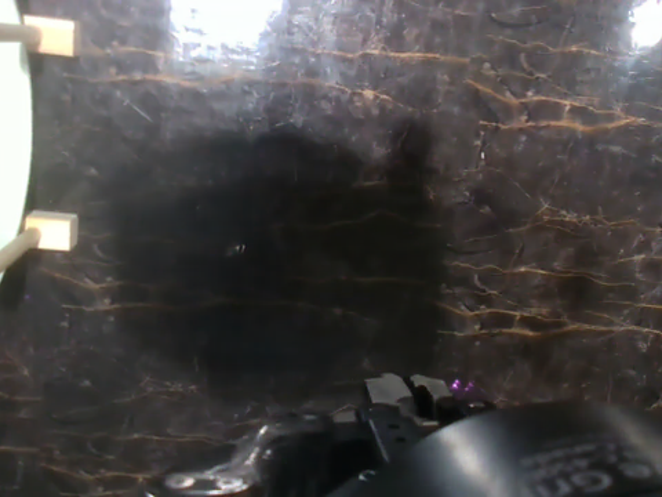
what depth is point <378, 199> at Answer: 41.0 centimetres
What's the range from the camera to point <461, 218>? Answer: 42.2 centimetres
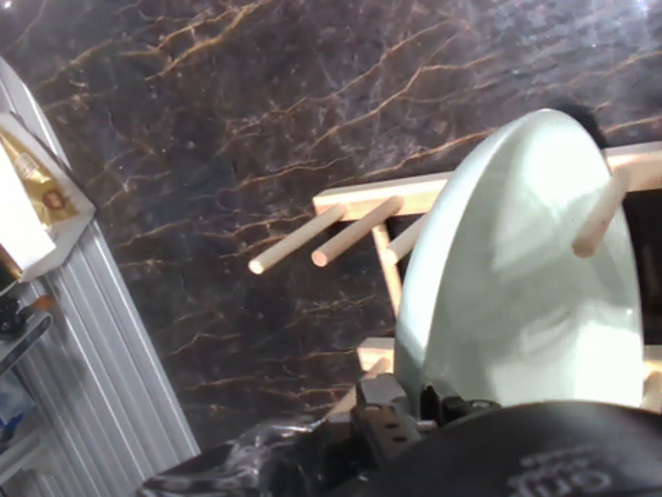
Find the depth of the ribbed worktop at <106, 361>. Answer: 61.5 centimetres
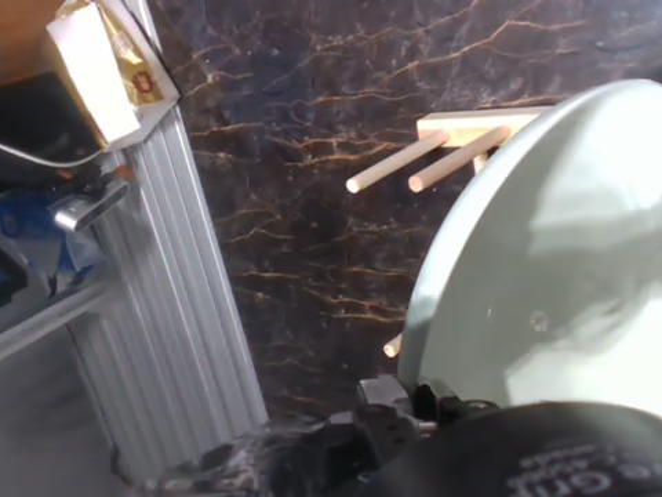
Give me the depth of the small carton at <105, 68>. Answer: 53.7 centimetres
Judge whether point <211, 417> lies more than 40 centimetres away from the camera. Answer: yep
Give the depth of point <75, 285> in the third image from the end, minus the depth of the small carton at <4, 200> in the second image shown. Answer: -10.4 centimetres
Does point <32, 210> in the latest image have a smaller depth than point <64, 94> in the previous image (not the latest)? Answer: nope
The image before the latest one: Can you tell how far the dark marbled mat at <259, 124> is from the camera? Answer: 43.7 centimetres
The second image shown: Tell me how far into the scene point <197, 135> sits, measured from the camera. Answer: 46.4 centimetres
